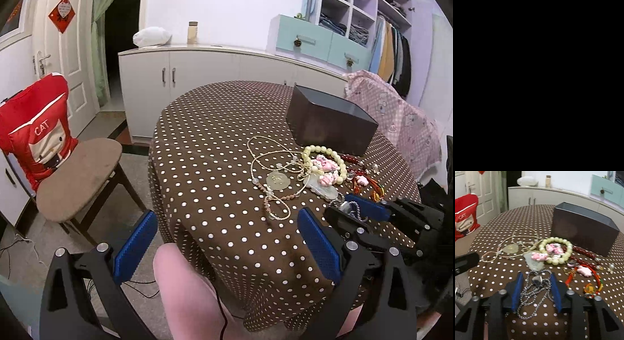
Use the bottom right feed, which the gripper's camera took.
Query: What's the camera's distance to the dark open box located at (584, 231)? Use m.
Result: 0.160 metres.
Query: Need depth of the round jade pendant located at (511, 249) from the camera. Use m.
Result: 0.162 metres.
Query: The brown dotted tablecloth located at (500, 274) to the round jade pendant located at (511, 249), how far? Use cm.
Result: 5.4 centimetres.
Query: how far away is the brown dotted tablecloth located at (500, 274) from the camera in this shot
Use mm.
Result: 125 millimetres.
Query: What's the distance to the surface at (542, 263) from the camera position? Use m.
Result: 0.137 metres.
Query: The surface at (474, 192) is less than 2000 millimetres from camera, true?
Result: Yes.
